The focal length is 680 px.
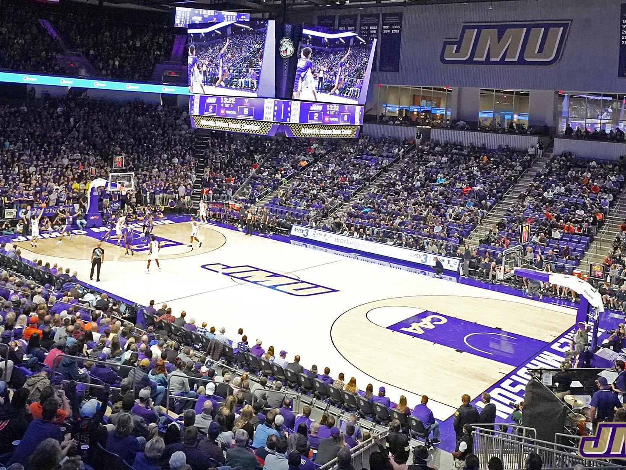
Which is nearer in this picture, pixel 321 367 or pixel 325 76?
pixel 321 367

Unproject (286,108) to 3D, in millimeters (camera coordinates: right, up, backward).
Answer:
(-1062, 5013, -26948)

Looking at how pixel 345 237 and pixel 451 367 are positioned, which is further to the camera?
pixel 345 237

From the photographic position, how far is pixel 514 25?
37921 mm

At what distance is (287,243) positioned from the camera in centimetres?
3329

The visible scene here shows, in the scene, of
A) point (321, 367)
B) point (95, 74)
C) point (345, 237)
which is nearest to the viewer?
point (321, 367)

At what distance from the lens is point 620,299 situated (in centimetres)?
2390

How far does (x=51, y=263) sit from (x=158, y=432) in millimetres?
19690

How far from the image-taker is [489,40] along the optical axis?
38622mm

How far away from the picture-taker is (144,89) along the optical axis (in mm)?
40227

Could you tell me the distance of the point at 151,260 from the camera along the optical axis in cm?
2603

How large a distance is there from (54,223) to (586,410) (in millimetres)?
26486

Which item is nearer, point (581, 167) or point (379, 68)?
point (581, 167)

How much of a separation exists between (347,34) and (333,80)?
1.85m

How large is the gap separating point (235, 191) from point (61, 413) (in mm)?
32933

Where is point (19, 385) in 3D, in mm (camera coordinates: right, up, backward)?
(-3849, -1978, -8794)

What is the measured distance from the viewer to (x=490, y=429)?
12.0 meters

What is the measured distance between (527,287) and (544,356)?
765 centimetres

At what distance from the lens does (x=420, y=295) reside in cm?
2516

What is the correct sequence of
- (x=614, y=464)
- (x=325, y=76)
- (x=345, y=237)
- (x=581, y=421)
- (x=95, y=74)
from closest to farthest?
(x=614, y=464)
(x=581, y=421)
(x=325, y=76)
(x=345, y=237)
(x=95, y=74)

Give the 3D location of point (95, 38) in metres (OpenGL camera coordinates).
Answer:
(-13.63, 12.30, -42.26)

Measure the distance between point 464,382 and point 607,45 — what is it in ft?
80.2

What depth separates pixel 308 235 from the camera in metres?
33.7
